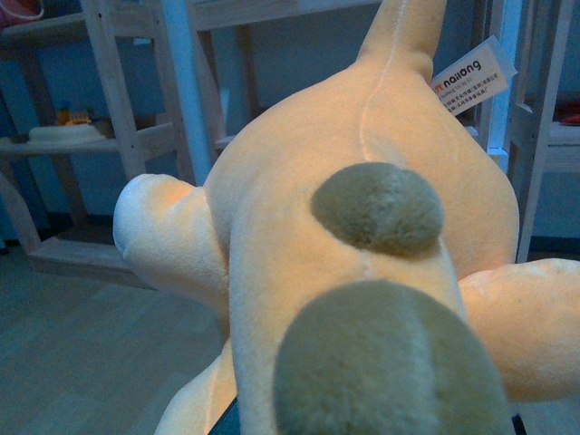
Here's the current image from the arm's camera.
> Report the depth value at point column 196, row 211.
Approximately 0.122 meters
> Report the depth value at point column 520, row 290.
Approximately 0.098 meters
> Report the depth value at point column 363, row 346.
Approximately 0.052 meters
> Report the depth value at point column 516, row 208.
Approximately 0.119 meters
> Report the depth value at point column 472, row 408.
Approximately 0.050 meters
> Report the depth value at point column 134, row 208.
Approximately 0.130 meters
